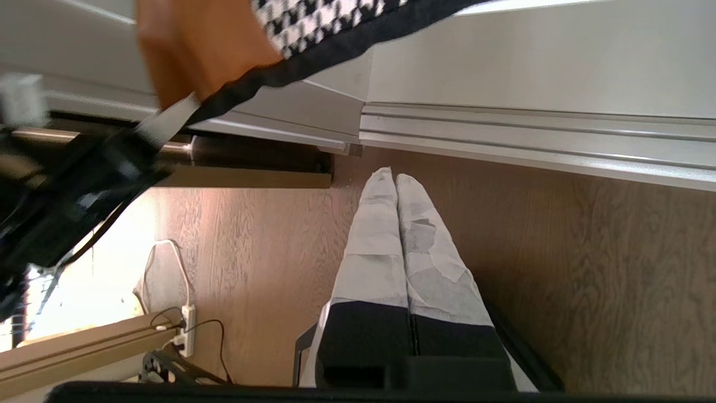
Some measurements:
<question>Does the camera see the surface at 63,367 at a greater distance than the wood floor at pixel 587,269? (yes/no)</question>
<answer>Yes.</answer>
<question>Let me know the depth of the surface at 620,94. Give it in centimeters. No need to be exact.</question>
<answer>59 cm.</answer>
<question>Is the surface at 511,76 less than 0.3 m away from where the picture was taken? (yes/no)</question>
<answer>No.</answer>
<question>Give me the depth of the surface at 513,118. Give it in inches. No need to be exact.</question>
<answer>27 in.</answer>
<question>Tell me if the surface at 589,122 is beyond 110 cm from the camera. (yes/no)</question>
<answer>No.</answer>
